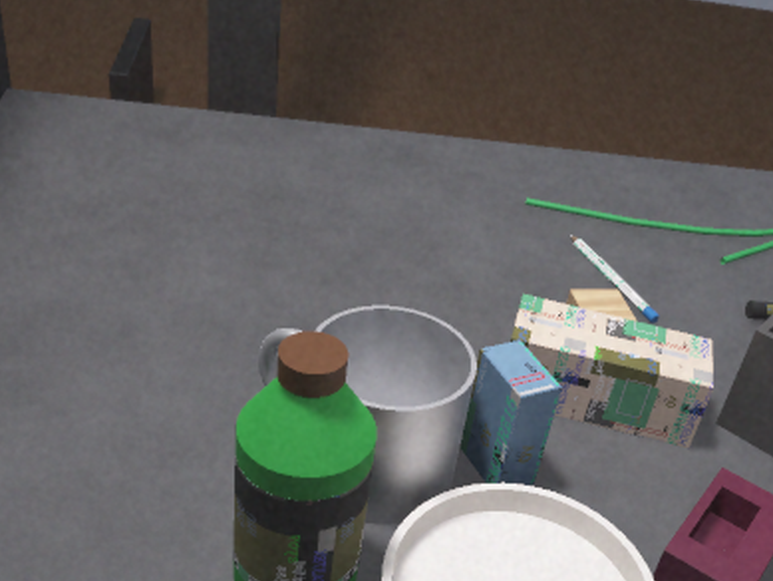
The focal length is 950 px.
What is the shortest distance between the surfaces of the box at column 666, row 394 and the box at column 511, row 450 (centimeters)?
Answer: 3.5 cm
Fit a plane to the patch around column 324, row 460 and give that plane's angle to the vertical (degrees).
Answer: 33°
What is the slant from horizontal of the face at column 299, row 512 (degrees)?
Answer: 90°
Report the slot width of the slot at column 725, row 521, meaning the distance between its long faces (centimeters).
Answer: 2.5 cm
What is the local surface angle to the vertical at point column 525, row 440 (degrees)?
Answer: 0°
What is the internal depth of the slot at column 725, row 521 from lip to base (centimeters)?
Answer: 2.2 cm
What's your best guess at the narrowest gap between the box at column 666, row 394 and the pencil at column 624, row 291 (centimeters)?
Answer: 8.3 cm
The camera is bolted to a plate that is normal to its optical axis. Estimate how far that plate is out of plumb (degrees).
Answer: 34°
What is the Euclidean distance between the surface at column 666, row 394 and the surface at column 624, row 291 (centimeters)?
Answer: 17.3 cm
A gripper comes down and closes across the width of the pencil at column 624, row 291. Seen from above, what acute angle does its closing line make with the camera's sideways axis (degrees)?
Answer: 28°
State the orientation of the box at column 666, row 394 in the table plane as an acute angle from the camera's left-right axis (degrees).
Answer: 15°
